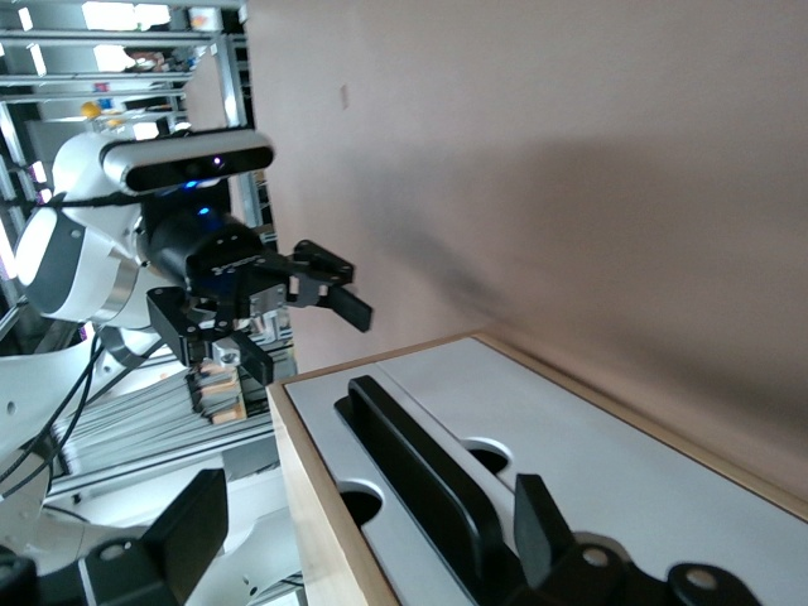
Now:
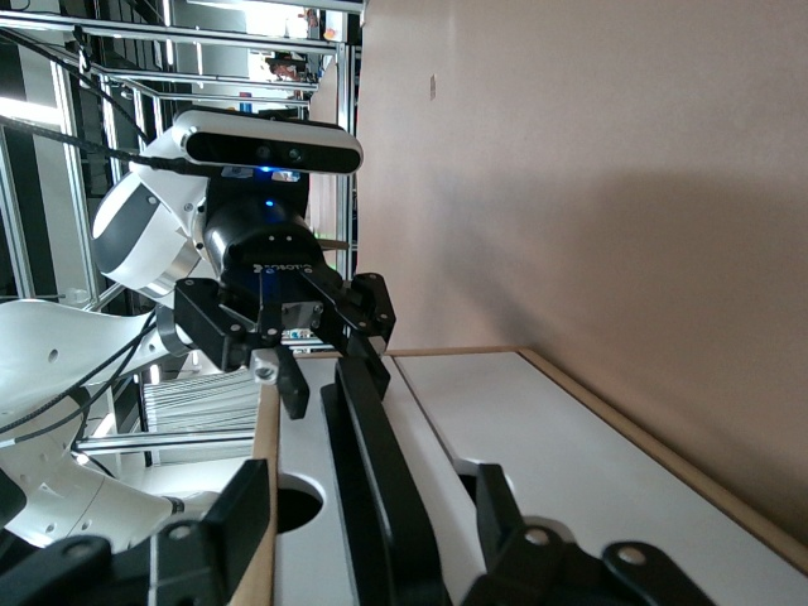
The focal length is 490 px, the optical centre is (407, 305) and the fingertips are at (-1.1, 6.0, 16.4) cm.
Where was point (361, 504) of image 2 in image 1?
[416, 494]
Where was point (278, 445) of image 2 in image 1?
[322, 457]
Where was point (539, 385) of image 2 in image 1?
[502, 365]
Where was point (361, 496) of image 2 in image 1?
[414, 488]
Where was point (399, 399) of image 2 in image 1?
[398, 398]
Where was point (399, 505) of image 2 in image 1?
[465, 491]
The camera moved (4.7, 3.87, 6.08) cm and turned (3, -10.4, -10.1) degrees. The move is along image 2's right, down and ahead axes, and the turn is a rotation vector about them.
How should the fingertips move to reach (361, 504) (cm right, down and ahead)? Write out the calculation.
Same point in image 1: (416, 494)
Lens distortion: small
Without the rotation = (416, 494) rotated by (-3, 10.4, 10.1) degrees = (470, 534)
Shift in x = 470 - 361 = 109 px
Pixels from centre = 470 - 407 = 63 px
Depth = (focal length * move right - pixels from centre * move ahead) / shift = (490 * 4.7 - 63 * 6.08) / 109 = (2303 - 383.04) / 109 = 1919.96 / 109 = 17.6 cm
Right of the camera = (x - centre x) * depth / focal length = (361 - 407) * 17.6 / 490 = -1.7 cm
Down from the camera = (y - centre y) * depth / focal length = (504 - 305) * 17.6 / 490 = 7.1 cm
Offset = (right, down, depth) - fingertips = (-1.7, 7.1, 17.6) - (-1.1, 6.0, 16.4) = (-0.6, 1.1, 1.2) cm
Between the fingers? maybe
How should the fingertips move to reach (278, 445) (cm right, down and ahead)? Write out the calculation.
Same point in image 1: (322, 457)
Lens distortion: small
Without the rotation = (322, 457) rotated by (-3, 10.4, 10.1) degrees = (383, 473)
Shift in x = 383 - 278 = 105 px
Pixels from centre = 383 - 407 = -24 px
Depth = (focal length * move right - pixels from centre * move ahead) / shift = (490 * 4.7 - (-24) * 6.08) / 105 = (2303 - (-145.92)) / 105 = 2448.92 / 105 = 23.3 cm
Right of the camera = (x - centre x) * depth / focal length = (278 - 407) * 23.3 / 490 = -6.1 cm
Down from the camera = (y - centre y) * depth / focal length = (445 - 305) * 23.3 / 490 = 6.7 cm
Offset = (right, down, depth) - fingertips = (-6.1, 6.7, 23.3) - (-1.1, 6.0, 16.4) = (-5.0, 0.7, 6.9) cm
Between the fingers? no
